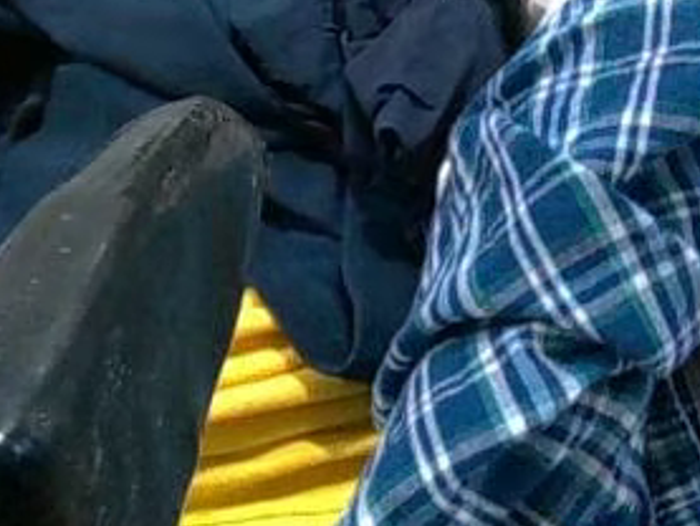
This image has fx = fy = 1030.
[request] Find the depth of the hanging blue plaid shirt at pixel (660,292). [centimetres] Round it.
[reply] ~17 cm
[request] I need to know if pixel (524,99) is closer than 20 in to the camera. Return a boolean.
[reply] True
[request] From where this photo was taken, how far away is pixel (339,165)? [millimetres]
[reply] ~303 mm
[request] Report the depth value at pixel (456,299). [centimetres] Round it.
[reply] ~18 cm
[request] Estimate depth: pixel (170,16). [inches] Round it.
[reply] ~13 in
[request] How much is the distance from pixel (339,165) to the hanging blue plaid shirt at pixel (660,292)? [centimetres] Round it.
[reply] ~14 cm
